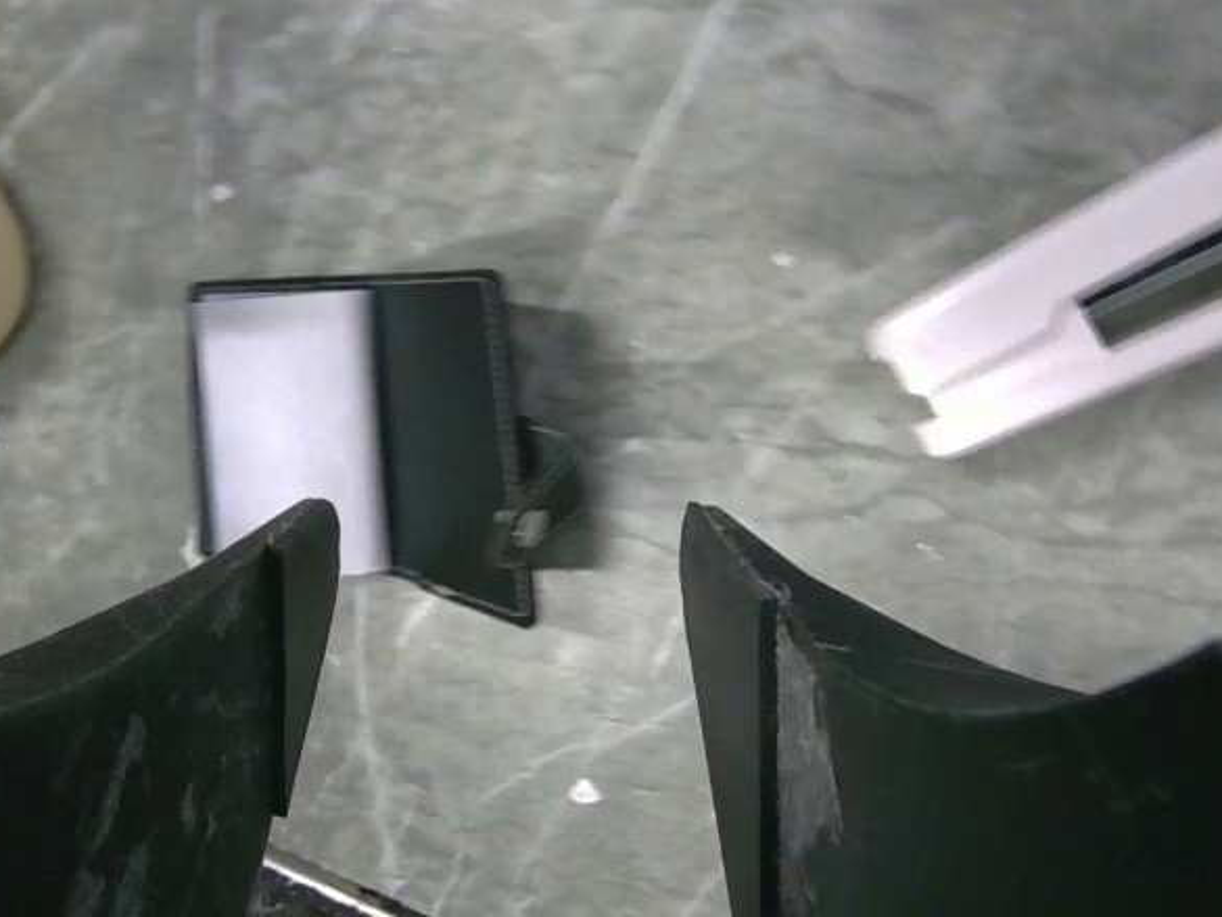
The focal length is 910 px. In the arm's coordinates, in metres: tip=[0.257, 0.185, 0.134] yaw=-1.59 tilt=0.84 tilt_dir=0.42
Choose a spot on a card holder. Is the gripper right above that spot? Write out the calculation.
Card holder: pixel (351, 368)
Spot straight below the gripper: (713, 425)
Offset right in the image ≈ -0.115 m
Offset up in the image ≈ 0.014 m
Image right, in the arm's axes = (cos(yaw), sin(yaw)) = (cos(-1.59), sin(-1.59)) = (-0.019, -1.000)
Image up, in the arm's axes = (-sin(yaw), cos(yaw)) = (1.000, -0.019)
Move = offset right × image right + offset up × image up = -0.115 × (-0.019, -1.000) + 0.014 × (1.000, -0.019) = (0.016, 0.115) m
Target = tip + move = (0.257, 0.185) + (0.016, 0.115) = (0.273, 0.300) m
Distance to move = √(0.016² + 0.115²) = 0.116 m
Lined up (within 0.02 m)? 0.116 ≥ 0.02, so no
